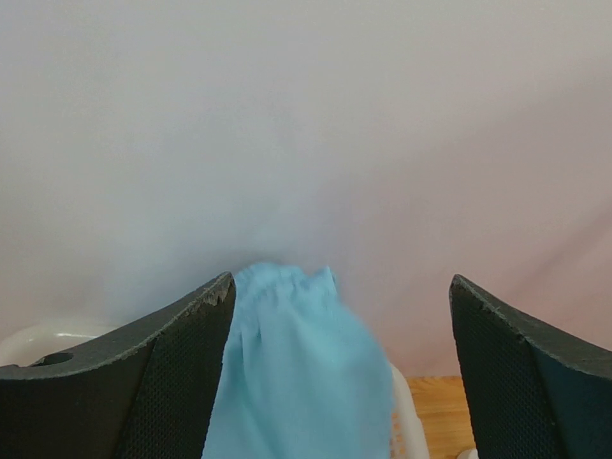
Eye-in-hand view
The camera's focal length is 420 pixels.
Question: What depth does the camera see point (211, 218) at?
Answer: 29.0 centimeters

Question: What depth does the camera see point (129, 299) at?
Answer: 34.1 centimeters

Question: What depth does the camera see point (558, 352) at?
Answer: 7.7 centimeters

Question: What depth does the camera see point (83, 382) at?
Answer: 6.6 centimeters

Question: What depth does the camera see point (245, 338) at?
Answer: 25.4 centimeters

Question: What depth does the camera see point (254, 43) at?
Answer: 20.9 centimeters

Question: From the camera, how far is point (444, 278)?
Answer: 38.6 centimeters

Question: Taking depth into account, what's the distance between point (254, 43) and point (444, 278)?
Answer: 27.5 centimeters

